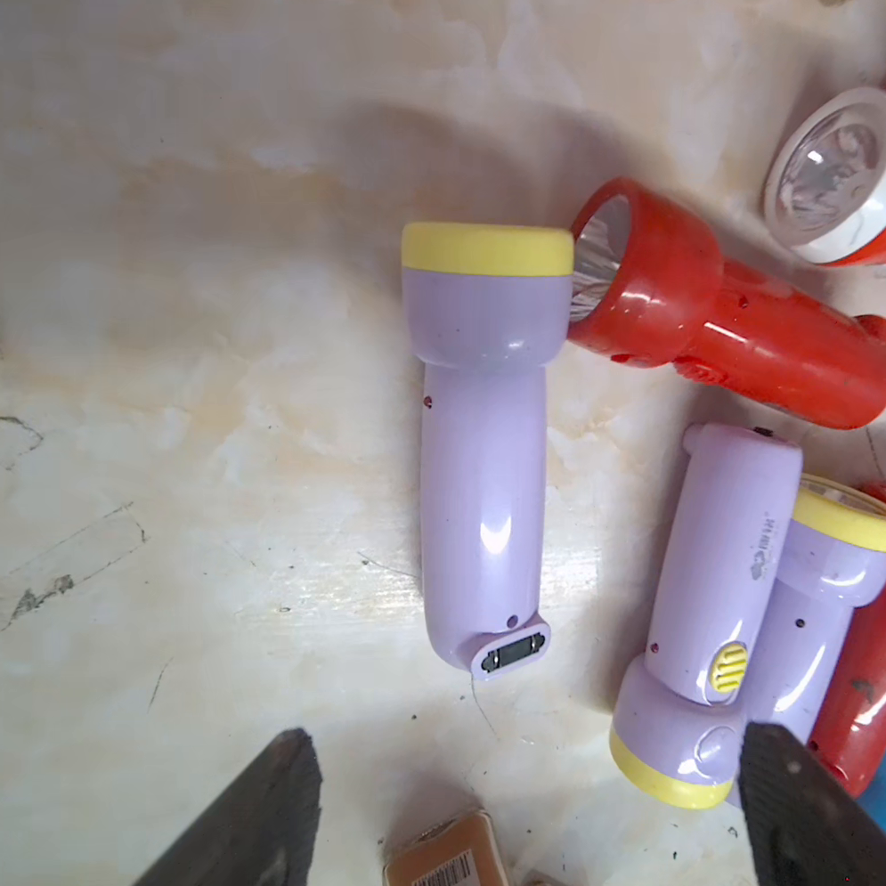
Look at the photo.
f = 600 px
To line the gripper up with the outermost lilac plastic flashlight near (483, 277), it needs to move 0.010 m left.
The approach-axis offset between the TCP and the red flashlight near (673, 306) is 0.094 m.
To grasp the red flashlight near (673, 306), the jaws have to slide right.
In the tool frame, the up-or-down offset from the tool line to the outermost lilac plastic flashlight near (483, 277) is 0.054 m up.
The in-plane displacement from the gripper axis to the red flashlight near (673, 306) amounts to 0.040 m right and 0.044 m up.
